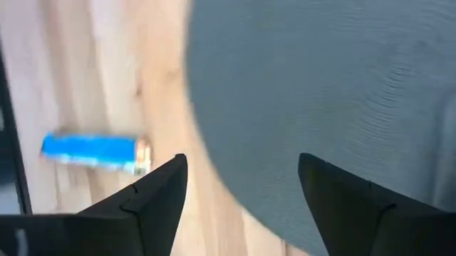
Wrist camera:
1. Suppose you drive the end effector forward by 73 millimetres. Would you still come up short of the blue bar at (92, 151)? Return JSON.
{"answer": true}
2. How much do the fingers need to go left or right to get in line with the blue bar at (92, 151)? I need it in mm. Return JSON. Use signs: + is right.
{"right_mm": -147}
